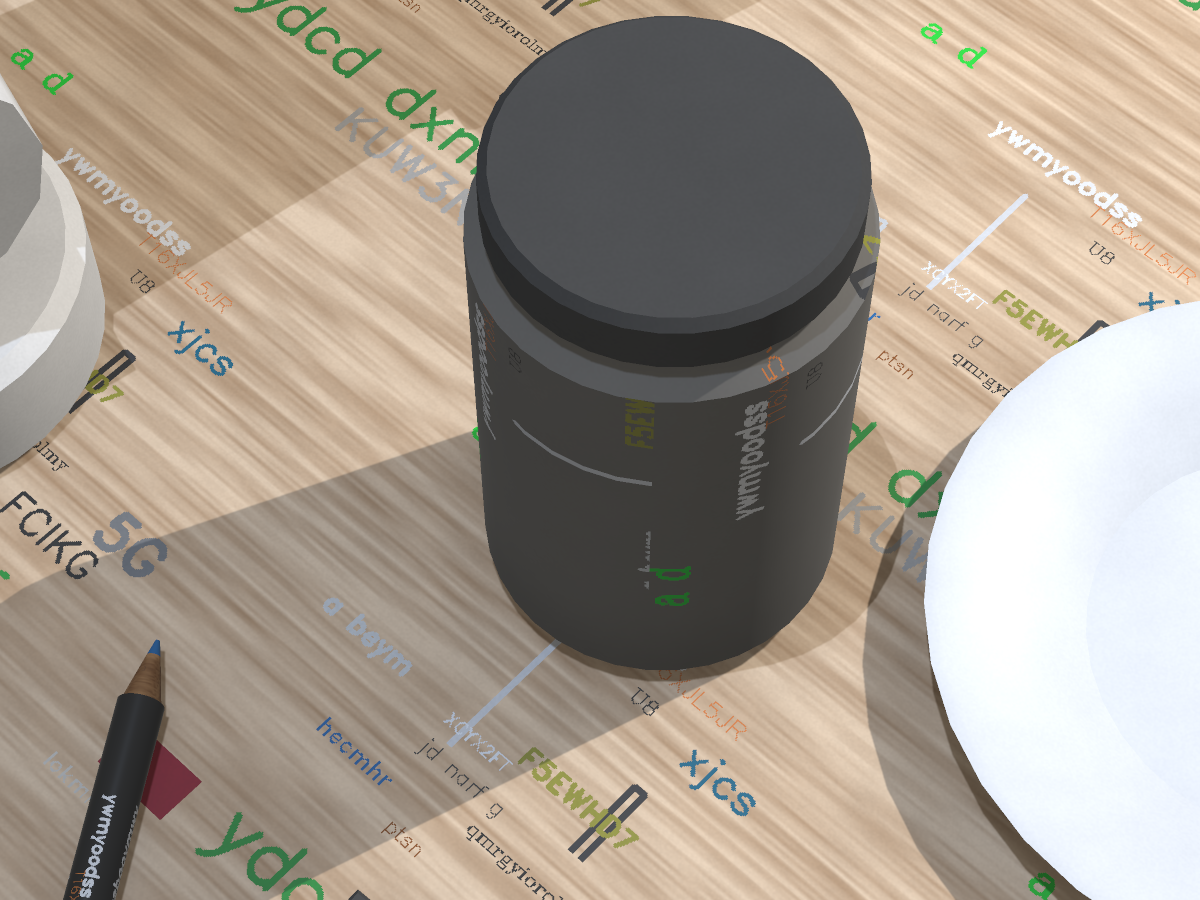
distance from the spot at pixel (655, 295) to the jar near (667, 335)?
0.3 inches
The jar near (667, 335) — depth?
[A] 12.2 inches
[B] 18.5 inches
[B]
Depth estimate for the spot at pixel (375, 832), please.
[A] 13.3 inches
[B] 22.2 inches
[B]
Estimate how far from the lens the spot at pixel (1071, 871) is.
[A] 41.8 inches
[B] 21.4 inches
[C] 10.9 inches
[B]
